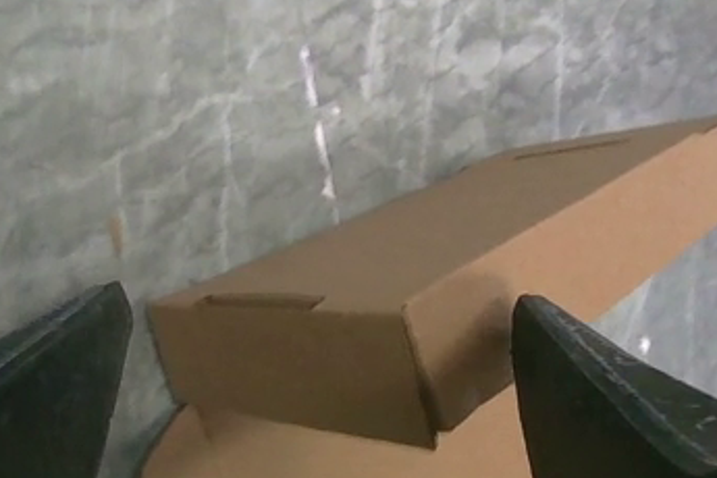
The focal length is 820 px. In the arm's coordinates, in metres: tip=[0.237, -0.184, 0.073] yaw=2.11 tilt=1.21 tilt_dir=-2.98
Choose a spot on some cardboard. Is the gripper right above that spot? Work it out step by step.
Cardboard: pixel (366, 331)
Where the gripper would land: (316, 307)
Gap right in the picture ~ 0.002 m
Gap up in the picture ~ -0.005 m
Picture right, in the arm's axes = (cos(yaw), sin(yaw)) = (cos(2.11), sin(2.11)) = (-0.513, 0.858)
Picture up, in the arm's axes = (-sin(yaw), cos(yaw)) = (-0.858, -0.513)
Move = gap right * picture right + gap up * picture up = 0.002 * (-0.513, 0.858) + (-0.005) * (-0.858, -0.513) = (0.003, 0.004) m
Goal = tip + move = (0.237, -0.184) + (0.003, 0.004) = (0.240, -0.180) m
Distance to move = sqrt(0.003**2 + 0.004**2) = 0.005 m
Lined up (within 0.02 m)? 0.005 < 0.02, so yes
